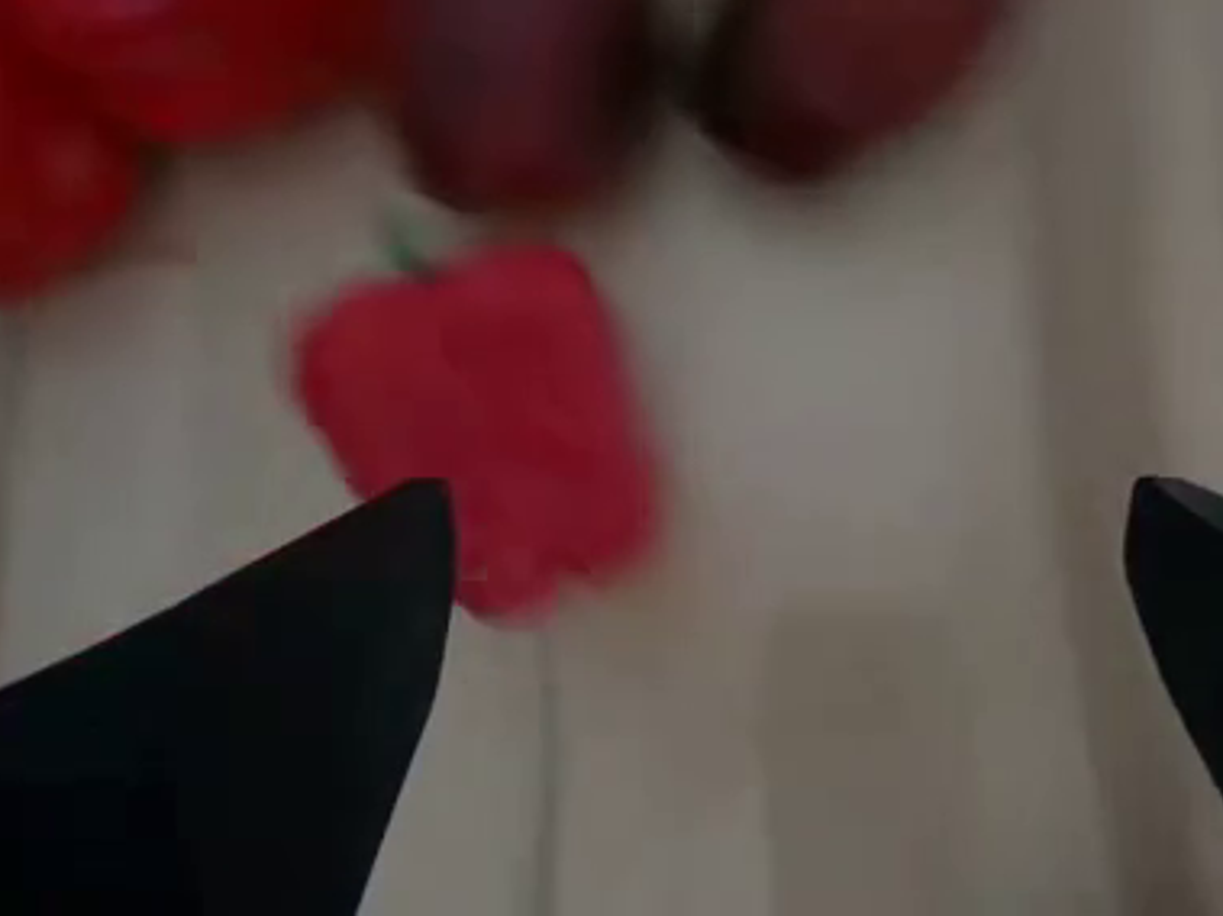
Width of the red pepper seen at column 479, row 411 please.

5.5 cm

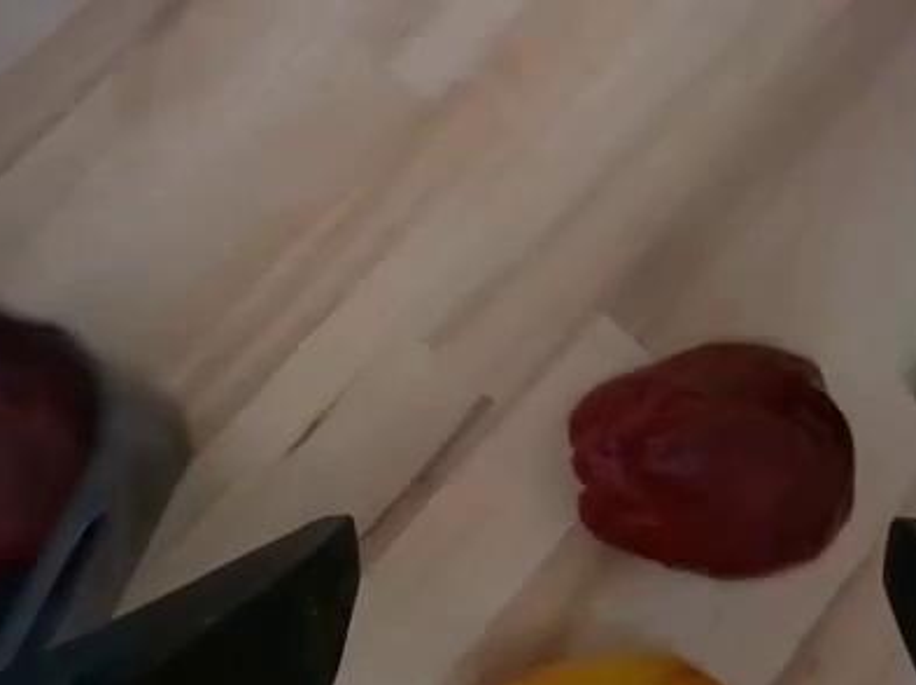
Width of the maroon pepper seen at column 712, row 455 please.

8.1 cm

